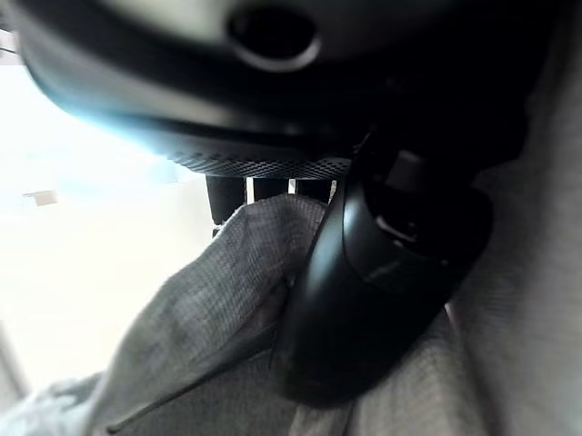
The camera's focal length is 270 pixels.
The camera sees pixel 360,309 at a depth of 60 millimeters.
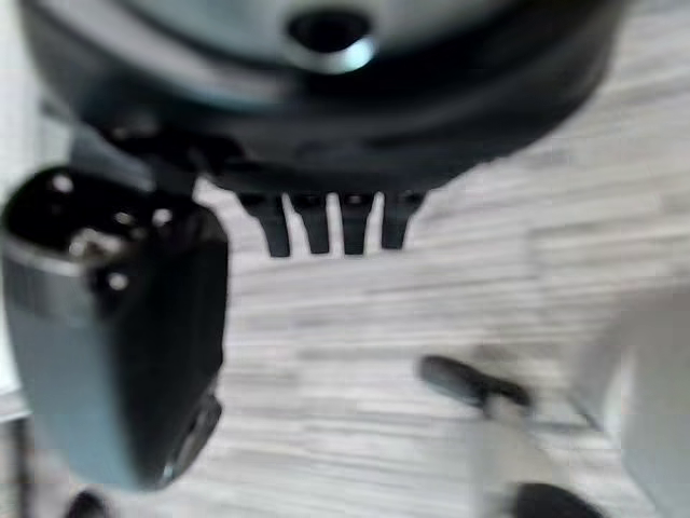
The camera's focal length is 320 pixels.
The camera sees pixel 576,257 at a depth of 524 millimeters.
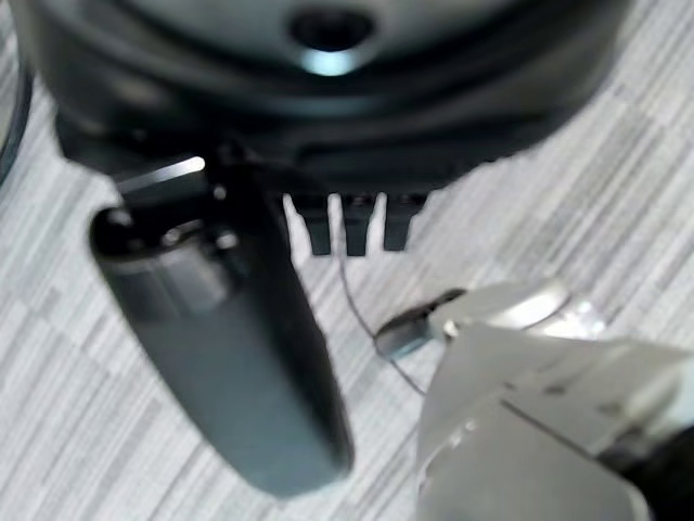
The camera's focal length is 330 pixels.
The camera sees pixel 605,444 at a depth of 105 millimeters.
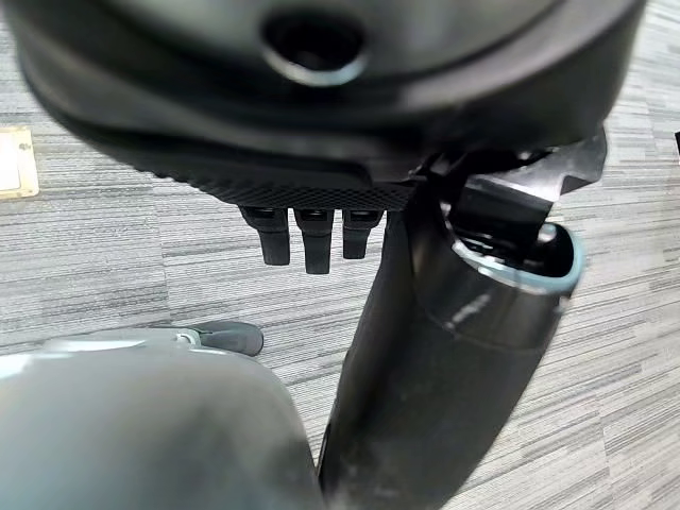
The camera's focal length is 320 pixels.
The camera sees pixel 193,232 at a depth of 540 millimeters.
